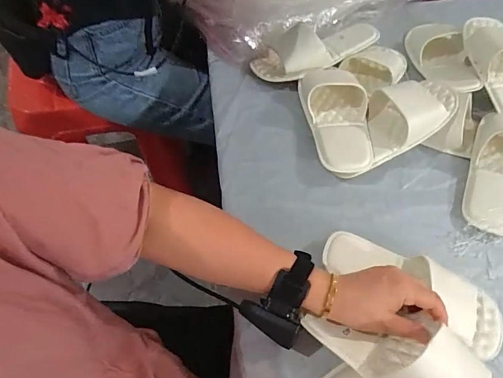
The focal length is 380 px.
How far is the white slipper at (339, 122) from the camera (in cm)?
59.3
